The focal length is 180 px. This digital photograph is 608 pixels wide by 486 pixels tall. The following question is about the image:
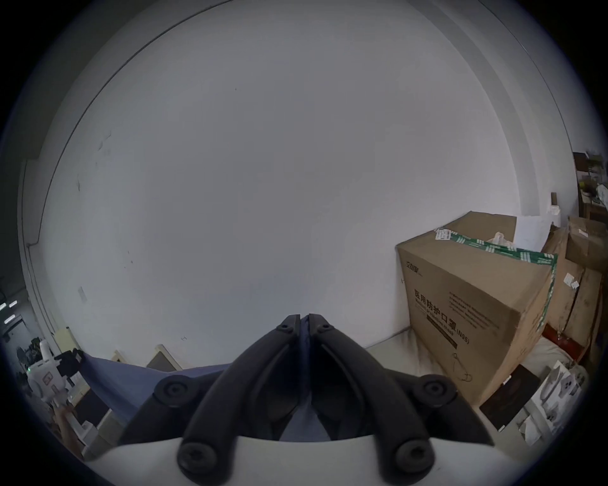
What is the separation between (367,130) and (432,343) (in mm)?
944

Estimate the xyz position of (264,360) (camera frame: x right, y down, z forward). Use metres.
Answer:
(-0.016, 0.049, 0.064)

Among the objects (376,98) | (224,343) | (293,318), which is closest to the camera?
(293,318)

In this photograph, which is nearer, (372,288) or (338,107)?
(338,107)

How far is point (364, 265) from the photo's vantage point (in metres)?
0.752

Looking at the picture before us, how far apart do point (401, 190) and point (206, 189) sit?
32.98 inches

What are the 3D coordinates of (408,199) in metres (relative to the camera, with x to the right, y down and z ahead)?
(0.465, -0.196, 0.700)

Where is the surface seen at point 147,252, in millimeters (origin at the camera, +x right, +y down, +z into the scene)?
(-819, 48, 709)

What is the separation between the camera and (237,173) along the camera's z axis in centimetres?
66.3

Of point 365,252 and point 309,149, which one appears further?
point 365,252

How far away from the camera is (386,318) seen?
80.8cm

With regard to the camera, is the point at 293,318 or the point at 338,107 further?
the point at 338,107

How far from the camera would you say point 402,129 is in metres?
0.632

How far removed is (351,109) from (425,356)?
1157 mm

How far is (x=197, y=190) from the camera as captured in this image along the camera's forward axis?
66.8 cm

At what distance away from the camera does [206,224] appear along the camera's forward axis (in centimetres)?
69.7

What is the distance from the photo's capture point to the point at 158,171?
2.093 ft

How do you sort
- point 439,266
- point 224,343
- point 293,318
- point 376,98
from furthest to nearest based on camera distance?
1. point 224,343
2. point 376,98
3. point 439,266
4. point 293,318

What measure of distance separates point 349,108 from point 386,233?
0.568 metres

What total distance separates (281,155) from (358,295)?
685mm

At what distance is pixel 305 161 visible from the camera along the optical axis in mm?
662

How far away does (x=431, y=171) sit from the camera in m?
0.673

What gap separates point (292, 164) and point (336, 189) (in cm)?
19.9
